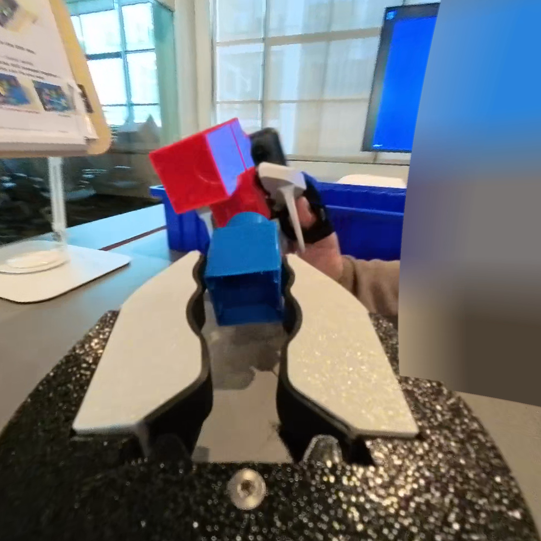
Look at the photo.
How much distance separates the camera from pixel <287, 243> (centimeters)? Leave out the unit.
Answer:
28.3
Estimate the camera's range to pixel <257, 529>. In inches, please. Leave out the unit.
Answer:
1.7
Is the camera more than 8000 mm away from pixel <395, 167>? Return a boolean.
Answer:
False
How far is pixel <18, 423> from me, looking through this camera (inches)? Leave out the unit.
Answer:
2.2
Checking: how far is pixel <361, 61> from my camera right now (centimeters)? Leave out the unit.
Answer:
368.1
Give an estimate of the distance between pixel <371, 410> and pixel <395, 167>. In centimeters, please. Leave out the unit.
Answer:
430.0
